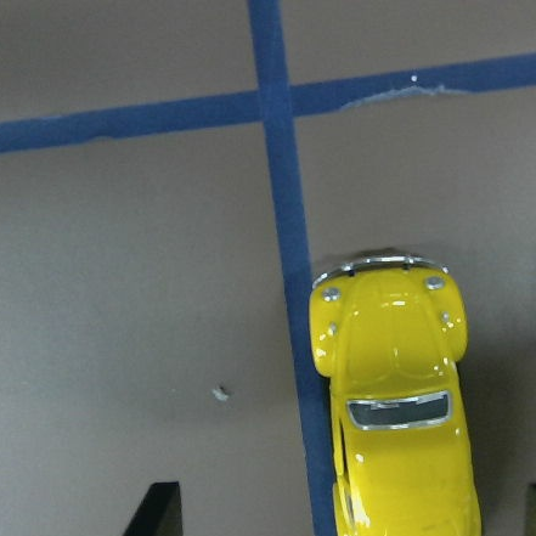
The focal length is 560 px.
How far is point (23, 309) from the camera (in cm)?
19.8
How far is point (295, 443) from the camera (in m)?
0.200
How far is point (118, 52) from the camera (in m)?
0.183
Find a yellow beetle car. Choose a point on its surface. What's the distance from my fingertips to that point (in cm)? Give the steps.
Where the fingertips would meet: at (349, 495), depth ≈ 16.0 cm
Yellow beetle car: at (388, 312), depth ≈ 16.5 cm
Forward = object depth − fingertip depth = 16.5 − 16.0 = 0.5 cm
Right of the fingertips ≈ 1.2 cm
Down from the fingertips ≈ -5.2 cm
Distance = √(forward² + right² + down²) = √(0.5² + 1.2² + (-5.2)²) = 5.4 cm
